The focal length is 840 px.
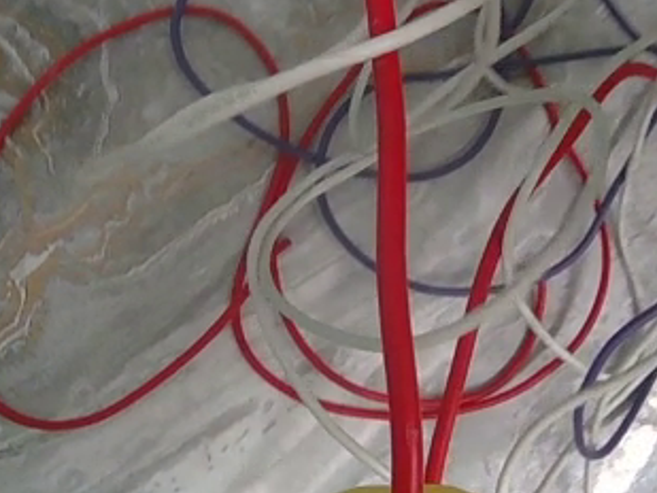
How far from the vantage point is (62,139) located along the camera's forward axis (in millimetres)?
173

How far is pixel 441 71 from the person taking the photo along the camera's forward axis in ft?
0.61

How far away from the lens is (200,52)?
0.18 m

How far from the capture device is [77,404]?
6.56 inches

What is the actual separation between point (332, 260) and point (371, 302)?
0.47 inches

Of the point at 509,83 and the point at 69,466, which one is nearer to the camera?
the point at 69,466

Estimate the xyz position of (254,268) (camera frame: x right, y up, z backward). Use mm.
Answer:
(-15, -4, -171)

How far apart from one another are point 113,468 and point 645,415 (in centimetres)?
11.3

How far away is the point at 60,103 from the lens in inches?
6.83

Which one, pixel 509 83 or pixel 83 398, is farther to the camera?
pixel 509 83

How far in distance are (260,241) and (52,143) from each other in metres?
0.05

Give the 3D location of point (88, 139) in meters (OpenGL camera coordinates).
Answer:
(-0.049, 0.022, -0.173)

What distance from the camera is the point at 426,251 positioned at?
0.18 m

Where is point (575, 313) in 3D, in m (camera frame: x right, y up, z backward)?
(0.055, -0.015, -0.183)

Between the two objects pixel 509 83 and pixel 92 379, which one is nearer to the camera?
pixel 92 379

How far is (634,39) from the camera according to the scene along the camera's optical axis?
19.4cm

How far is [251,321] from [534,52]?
8.9 centimetres

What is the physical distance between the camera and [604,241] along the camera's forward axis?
0.19 meters

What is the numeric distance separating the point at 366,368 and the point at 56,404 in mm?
61

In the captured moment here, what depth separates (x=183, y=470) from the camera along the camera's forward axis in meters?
0.17
